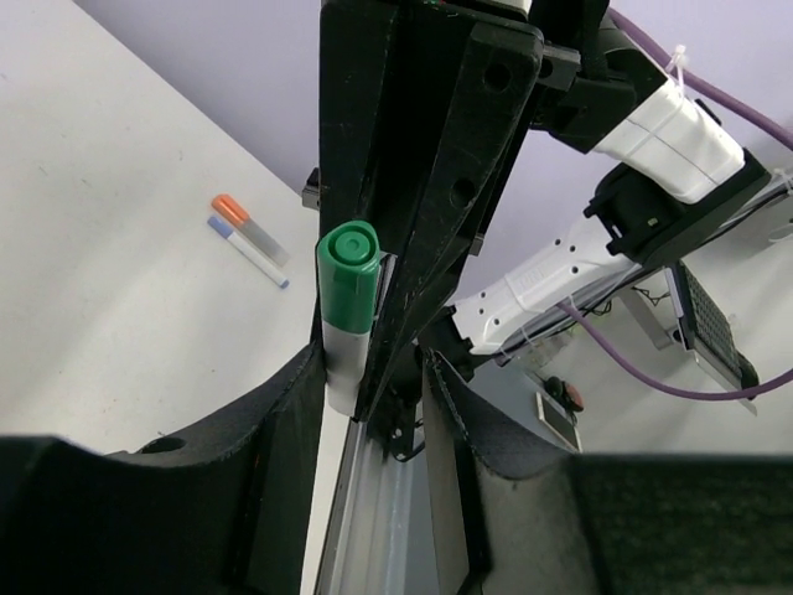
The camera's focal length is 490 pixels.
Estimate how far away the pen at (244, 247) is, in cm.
58.5
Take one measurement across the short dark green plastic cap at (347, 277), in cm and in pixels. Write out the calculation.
Actual span ≈ 1.4 cm
Opposite edges: (319, 277), (377, 277)
Apparent span = 377 − 319 = 58 px
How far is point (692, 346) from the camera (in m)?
0.665
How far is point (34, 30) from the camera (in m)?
0.546
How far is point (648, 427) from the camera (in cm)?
123.9
